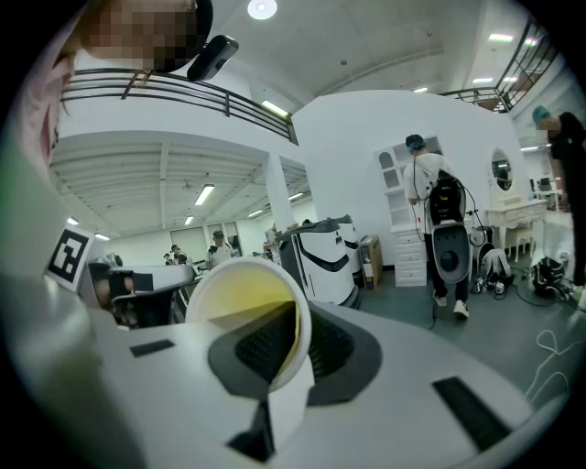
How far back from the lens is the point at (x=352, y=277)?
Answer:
The depth is 145.4 cm.
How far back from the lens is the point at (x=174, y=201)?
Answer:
The depth is 282.7 cm.
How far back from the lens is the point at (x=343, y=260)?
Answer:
The depth is 134.9 cm.
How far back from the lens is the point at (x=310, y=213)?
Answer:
The depth is 540.3 cm.
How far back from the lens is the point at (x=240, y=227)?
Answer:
The depth is 512.9 cm.
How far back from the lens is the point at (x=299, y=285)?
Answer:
The depth is 137.1 cm.
